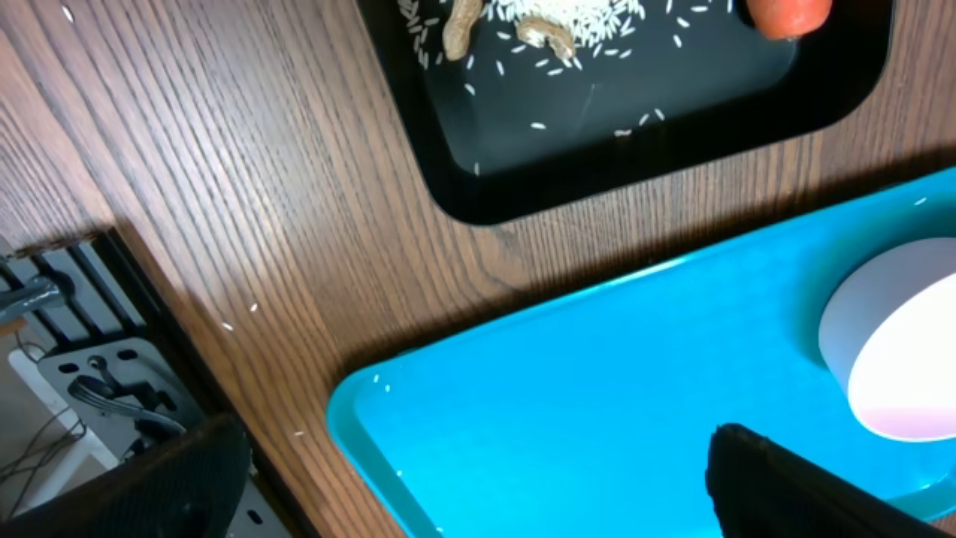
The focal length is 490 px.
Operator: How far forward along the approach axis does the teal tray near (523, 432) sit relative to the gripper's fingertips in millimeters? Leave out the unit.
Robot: 178
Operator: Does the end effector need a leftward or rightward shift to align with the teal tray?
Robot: right
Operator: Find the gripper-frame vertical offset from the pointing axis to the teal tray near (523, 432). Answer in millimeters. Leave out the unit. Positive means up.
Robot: -173
